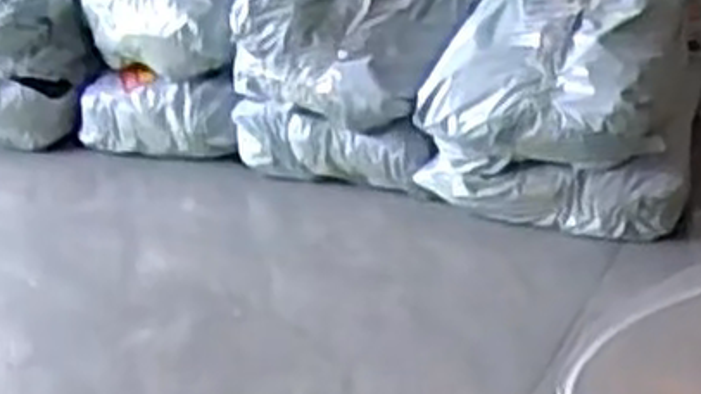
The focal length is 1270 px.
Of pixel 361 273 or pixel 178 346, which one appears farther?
pixel 361 273

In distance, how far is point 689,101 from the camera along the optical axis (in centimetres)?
172.1

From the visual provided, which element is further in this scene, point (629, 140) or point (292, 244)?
point (292, 244)

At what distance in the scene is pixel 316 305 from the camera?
159.3 centimetres

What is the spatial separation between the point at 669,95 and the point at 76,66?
865mm

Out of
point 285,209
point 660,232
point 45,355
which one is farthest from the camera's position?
point 285,209

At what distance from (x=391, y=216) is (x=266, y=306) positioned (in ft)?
0.736

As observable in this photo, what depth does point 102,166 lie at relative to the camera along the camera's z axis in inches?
74.90

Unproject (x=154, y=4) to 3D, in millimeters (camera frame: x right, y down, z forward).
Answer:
(-279, -275, 1818)

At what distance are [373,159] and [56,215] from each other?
46.4cm

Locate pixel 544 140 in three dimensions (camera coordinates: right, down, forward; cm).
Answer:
(23.9, -6.9, 155.4)

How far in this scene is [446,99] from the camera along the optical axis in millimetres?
1598

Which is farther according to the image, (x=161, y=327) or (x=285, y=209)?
(x=285, y=209)

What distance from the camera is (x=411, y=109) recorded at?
1.665 metres

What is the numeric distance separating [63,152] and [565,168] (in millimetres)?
780

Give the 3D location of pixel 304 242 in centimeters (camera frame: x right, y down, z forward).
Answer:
(-6.1, 6.1, 170.9)

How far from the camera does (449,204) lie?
5.599 feet

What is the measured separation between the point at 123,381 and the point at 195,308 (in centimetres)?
13.7

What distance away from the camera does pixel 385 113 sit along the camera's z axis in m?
1.672

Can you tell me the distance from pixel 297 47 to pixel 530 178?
0.357m

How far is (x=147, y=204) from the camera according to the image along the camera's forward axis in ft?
6.018

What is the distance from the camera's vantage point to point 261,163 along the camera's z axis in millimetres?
1792

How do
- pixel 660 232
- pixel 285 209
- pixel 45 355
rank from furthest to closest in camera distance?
pixel 285 209
pixel 660 232
pixel 45 355
